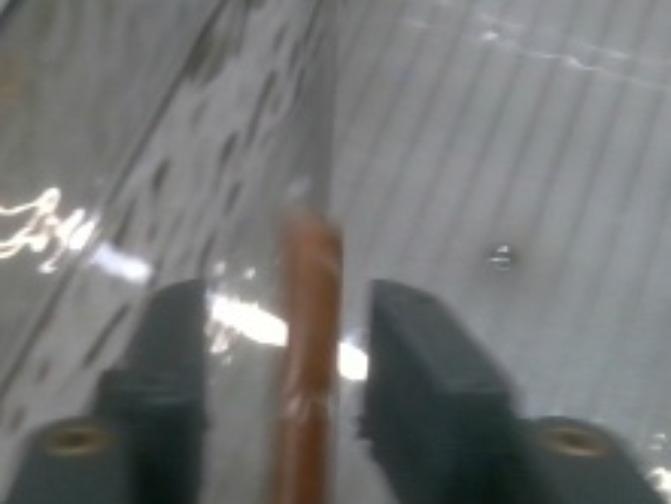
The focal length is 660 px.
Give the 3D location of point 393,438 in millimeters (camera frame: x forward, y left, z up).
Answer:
(92, -8, -26)

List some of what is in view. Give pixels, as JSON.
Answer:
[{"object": "slim brown-handled utensil", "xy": [308, 381]}]

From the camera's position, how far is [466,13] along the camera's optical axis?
22.9 cm

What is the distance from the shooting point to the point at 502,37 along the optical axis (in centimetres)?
22.6

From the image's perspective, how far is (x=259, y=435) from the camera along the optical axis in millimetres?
176

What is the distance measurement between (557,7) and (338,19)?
7.1cm

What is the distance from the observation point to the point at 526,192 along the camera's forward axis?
20.5cm

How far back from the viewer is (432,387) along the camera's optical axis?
0.079 metres

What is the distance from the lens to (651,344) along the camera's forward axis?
0.188m

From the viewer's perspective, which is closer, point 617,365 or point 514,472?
point 514,472

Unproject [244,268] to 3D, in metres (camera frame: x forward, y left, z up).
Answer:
(0.192, 0.027, -0.005)

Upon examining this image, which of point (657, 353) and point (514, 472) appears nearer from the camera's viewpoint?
point (514, 472)

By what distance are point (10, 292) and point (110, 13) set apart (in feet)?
0.263

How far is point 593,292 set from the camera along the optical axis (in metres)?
0.194

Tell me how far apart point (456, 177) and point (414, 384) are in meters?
0.131

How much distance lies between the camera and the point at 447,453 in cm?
7.6

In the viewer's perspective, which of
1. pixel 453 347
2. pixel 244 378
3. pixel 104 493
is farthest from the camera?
pixel 244 378
